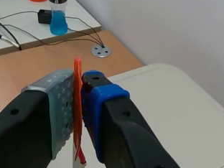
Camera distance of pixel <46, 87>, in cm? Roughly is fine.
10 centimetres
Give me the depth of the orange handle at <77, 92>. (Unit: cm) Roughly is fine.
12 centimetres
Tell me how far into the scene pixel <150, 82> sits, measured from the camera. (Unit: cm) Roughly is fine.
60 centimetres
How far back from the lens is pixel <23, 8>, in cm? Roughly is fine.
119 centimetres
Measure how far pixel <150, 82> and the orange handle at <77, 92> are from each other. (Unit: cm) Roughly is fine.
49 centimetres
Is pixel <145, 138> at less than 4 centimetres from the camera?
no
